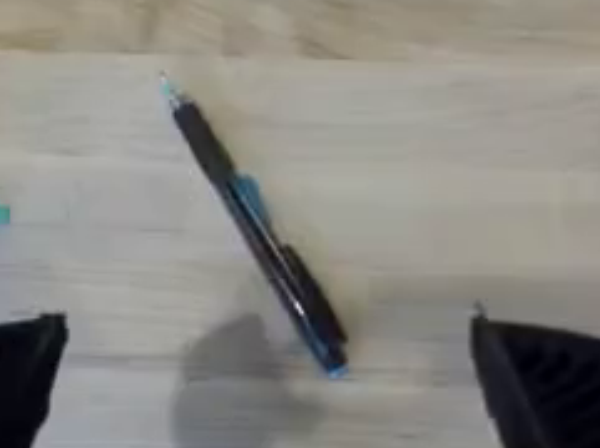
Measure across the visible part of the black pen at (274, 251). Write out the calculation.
Real size ≈ 14.1 cm
Endpoints: (176, 88), (345, 369)
Size in the image = √((345 − 176)² + (369 − 88)²) = 328 px
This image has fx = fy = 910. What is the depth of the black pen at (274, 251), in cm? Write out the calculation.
Depth = focal length × real size ÷ size in the image = 910 × 14.1 ÷ 328 = 39.1 cm
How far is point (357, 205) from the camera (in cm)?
38.4
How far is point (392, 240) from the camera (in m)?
0.382
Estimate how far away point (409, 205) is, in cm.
38.3
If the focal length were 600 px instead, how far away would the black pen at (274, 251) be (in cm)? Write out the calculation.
Depth = focal length × real size ÷ size in the image = 600 × 14.1 ÷ 328 = 25.8 cm
